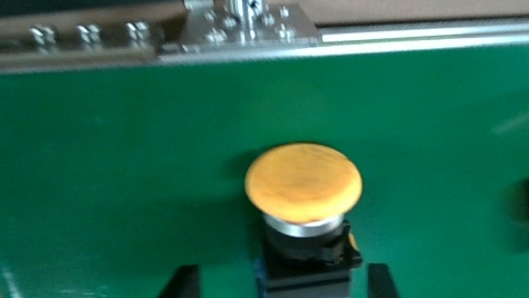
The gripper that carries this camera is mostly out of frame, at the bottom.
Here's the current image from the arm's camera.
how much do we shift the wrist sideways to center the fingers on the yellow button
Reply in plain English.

Looks like 7 mm to the right.

